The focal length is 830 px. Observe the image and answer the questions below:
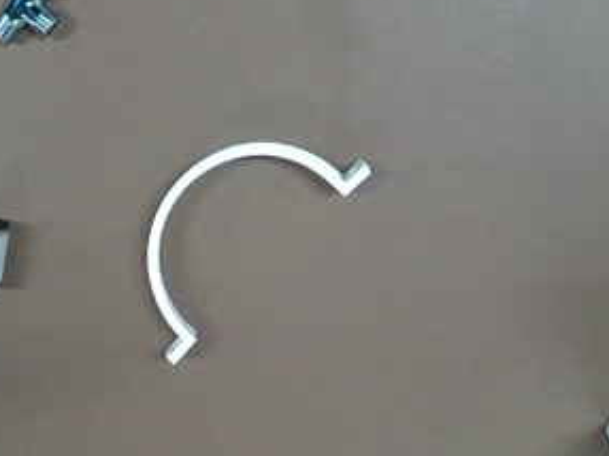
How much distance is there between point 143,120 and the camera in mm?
577

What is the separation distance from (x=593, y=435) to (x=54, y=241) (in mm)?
427

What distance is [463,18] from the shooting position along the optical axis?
0.591m

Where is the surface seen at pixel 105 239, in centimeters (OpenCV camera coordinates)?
(-14.5, 0.8, 58.8)

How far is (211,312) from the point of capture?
0.606 meters

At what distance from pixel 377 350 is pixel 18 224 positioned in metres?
0.279

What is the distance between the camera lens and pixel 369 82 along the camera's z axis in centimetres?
59.1

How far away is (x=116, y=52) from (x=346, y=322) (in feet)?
0.844

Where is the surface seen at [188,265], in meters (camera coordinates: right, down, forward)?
(-0.085, 0.027, 0.598)

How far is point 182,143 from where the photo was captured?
58.3 centimetres

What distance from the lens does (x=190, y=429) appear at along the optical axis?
619mm

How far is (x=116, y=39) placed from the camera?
0.565m

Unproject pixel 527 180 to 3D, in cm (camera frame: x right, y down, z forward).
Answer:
(15.9, -3.6, 61.6)

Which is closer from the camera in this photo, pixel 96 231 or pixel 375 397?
pixel 96 231

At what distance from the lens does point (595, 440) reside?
65.6 centimetres

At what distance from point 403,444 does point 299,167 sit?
0.733 ft

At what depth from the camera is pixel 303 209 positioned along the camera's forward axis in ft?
1.971

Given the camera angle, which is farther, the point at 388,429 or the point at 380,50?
the point at 388,429

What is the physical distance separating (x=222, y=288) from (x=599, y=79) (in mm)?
309

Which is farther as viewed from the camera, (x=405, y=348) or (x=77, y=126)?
(x=405, y=348)

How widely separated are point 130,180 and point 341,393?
0.222m
